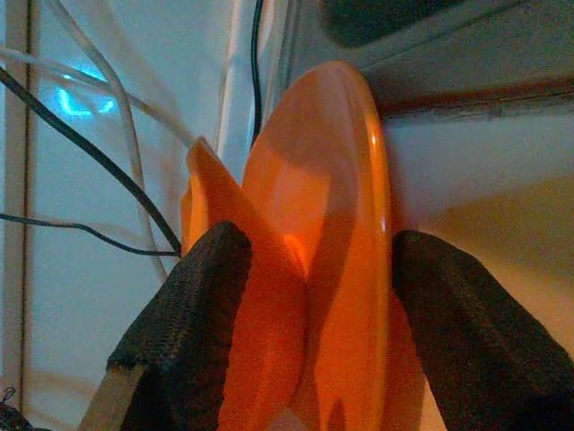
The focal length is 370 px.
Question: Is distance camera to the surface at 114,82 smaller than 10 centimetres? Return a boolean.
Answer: False

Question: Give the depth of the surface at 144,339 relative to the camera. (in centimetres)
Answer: 6.2 centimetres

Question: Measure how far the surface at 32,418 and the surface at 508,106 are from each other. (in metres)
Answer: 0.458 metres

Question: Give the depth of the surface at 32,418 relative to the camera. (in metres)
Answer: 0.351 metres

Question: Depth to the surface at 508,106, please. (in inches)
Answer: 3.4 inches

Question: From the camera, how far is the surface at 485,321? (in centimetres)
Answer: 6.5 centimetres

